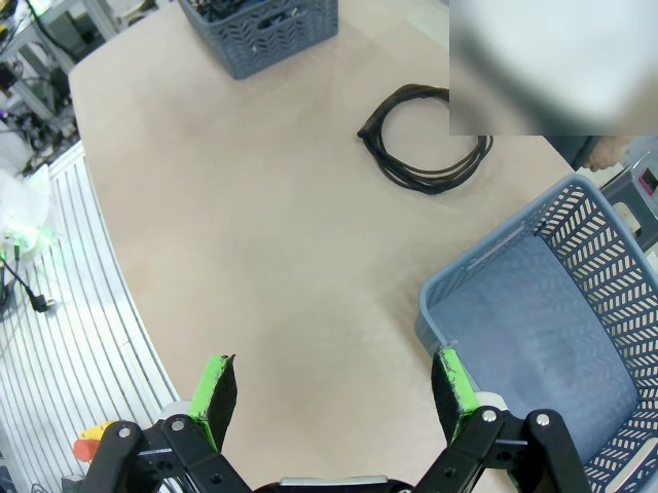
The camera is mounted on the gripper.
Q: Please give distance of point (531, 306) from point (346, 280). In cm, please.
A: 21.9
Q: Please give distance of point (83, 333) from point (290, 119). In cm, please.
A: 53.1
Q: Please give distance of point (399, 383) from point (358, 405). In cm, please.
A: 5.0
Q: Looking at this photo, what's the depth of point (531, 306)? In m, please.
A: 0.386
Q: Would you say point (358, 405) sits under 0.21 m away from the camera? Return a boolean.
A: False
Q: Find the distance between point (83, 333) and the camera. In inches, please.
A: 22.7
